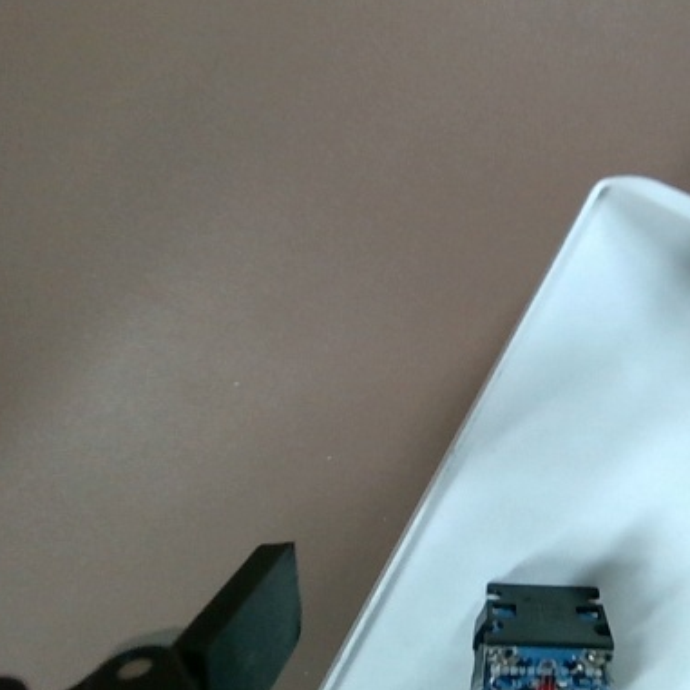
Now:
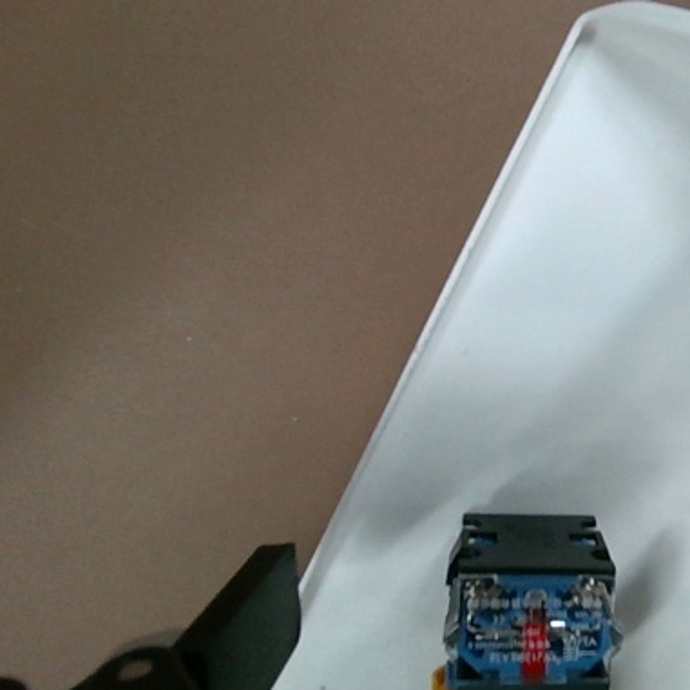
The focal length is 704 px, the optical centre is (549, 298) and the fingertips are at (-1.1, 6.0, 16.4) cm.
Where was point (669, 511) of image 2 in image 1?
[662, 584]
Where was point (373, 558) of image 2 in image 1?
[411, 618]
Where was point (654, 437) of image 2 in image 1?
[650, 521]
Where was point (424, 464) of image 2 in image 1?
[455, 540]
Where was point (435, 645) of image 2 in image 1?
out of view
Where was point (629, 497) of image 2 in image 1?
[628, 572]
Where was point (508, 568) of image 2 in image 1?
[525, 641]
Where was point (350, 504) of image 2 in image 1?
[392, 572]
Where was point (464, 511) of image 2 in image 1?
[488, 580]
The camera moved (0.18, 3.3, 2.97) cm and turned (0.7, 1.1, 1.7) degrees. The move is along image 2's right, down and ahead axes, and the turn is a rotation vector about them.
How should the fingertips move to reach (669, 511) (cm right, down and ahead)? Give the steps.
Match in image 1: (662, 584)
Lens distortion: small
Corrected for the turn = (662, 584) rotated by (-0.7, -1.1, -1.7) degrees = (657, 590)
Disparity in y = 590 - 511 = 79 px
Pixels from centre = 590 - 298 = 292 px
Depth = (focal length · move down - pixels from centre · move ahead) / disparity = (704 · 3.3 - 292 · 2.97) / 79 = (2323.2 - 867.24) / 79 = 1455.96 / 79 = 18.4 cm
Right of the camera = (x - centre x) · depth / focal length = (669 - 549) · 18.4 / 704 = 3.1 cm
Down from the camera = (y - centre y) · depth / focal length = (511 - 298) · 18.4 / 704 = 5.6 cm
From the fingertips = (right, down, depth) - fingertips = (3.1, 5.6, 18.4) - (-1.1, 6.0, 16.4) = (4.2, -0.4, 2.0) cm
Is that point where the fingertips would close? no
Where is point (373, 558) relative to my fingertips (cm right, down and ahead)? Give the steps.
Match in image 1: (411, 618)
Lens distortion: small
Corrected for the turn = (411, 618) rotated by (-0.7, -1.1, -1.7) degrees = (406, 634)
Disparity in y = 634 - 558 = 76 px
Pixels from centre = 634 - 298 = 336 px
Depth = (focal length · move down - pixels from centre · move ahead) / disparity = (704 · 3.3 - 336 · 2.97) / 76 = (2323.2 - 997.92) / 76 = 1325.28 / 76 = 17.4 cm
Right of the camera = (x - centre x) · depth / focal length = (373 - 549) · 17.4 / 704 = -4.3 cm
Down from the camera = (y - centre y) · depth / focal length = (558 - 298) · 17.4 / 704 = 6.4 cm
From the fingertips = (right, down, depth) - fingertips = (-4.3, 6.4, 17.4) - (-1.1, 6.0, 16.4) = (-3.2, 0.4, 1.0) cm
Is that point where the fingertips would close? maybe
